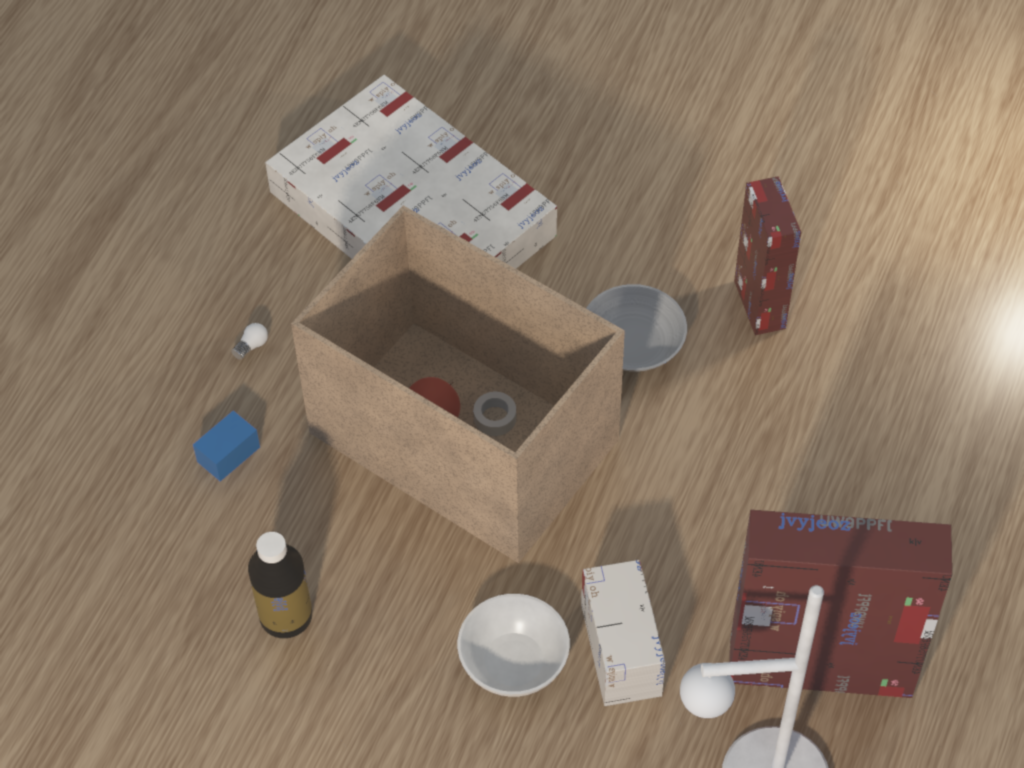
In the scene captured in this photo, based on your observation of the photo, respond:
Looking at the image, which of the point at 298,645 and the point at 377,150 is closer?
the point at 298,645

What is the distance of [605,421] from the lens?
2410 mm

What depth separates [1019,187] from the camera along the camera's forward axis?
269.2cm

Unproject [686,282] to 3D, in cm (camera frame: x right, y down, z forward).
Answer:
(21.3, -12.4, 261.5)

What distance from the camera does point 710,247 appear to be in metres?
2.645

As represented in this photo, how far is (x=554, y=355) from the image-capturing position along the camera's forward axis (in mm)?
2427

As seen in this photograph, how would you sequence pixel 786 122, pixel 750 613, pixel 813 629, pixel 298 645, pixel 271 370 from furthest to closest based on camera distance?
pixel 786 122 > pixel 271 370 > pixel 298 645 > pixel 750 613 > pixel 813 629

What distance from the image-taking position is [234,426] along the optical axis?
2.461 metres

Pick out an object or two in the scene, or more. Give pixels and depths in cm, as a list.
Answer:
- block (226,446): 244.6 cm
- bowl (643,324): 257.6 cm

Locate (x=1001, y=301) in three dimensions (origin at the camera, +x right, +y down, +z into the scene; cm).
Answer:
(59.3, -10.0, 259.3)

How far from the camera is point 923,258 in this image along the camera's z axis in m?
2.631

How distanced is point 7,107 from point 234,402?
0.568m

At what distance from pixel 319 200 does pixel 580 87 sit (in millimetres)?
404

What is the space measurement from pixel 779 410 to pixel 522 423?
30.2 cm

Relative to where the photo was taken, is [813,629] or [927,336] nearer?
[813,629]

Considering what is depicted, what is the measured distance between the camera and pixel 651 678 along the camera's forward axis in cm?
226.4

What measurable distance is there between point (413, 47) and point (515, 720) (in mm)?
982

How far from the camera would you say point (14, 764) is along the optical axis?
7.451 ft
